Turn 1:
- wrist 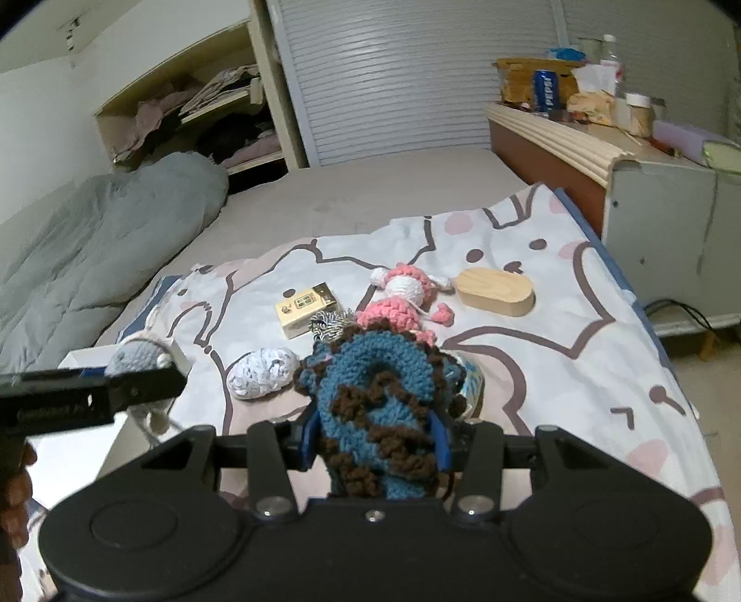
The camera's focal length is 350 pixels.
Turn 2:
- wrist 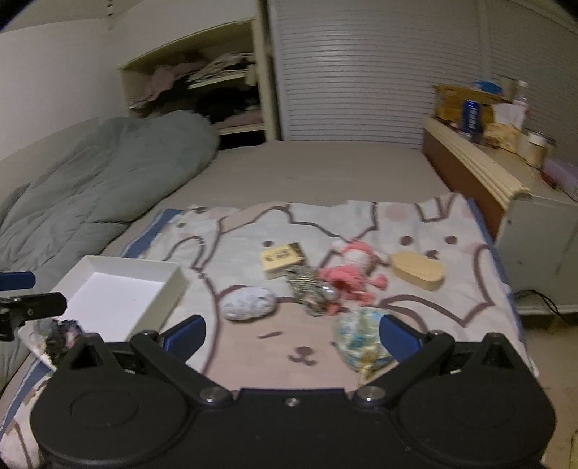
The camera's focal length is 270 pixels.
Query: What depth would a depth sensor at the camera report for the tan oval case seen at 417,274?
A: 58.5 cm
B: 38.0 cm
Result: B
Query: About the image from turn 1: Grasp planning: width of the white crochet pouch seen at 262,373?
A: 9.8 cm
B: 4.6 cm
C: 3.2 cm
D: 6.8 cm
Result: B
